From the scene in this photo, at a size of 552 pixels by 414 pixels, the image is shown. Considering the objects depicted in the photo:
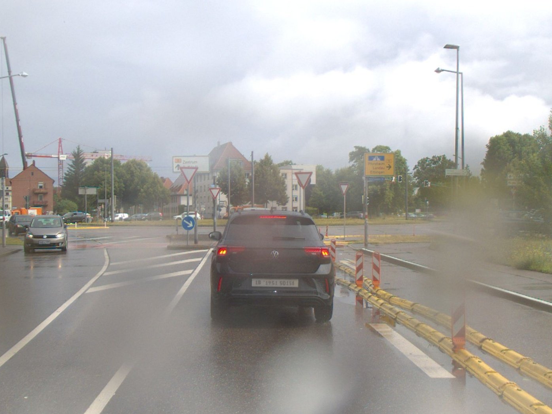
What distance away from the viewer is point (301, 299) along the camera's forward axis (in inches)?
335

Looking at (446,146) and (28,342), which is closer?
(28,342)

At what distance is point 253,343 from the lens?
8406 mm

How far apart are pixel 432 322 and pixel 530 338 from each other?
1.28 metres

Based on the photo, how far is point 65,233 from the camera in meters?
28.1

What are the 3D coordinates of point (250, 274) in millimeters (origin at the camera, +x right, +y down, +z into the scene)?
(-343, 862, 8564)

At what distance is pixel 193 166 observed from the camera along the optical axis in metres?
31.2

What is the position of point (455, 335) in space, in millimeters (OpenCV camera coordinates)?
(1977, 1347, 7038)

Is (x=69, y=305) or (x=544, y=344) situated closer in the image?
(x=544, y=344)

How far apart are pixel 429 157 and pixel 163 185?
42.8ft

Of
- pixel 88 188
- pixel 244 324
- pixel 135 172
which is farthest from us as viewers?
pixel 88 188

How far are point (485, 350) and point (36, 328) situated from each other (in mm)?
5747

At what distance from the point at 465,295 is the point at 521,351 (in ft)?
2.59

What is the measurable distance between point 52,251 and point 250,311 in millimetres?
21216

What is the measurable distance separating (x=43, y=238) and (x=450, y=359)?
23654 millimetres

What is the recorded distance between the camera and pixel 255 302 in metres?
8.42

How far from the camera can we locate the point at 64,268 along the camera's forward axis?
28037 mm

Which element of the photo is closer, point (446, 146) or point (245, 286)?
point (245, 286)

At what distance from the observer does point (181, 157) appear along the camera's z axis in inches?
1226

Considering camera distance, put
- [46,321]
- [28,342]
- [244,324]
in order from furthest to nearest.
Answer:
[46,321], [244,324], [28,342]

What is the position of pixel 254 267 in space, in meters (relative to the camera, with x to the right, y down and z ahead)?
(-0.29, 0.78, 8.53)

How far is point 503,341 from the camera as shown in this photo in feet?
24.4

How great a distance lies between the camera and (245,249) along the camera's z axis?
28.1ft
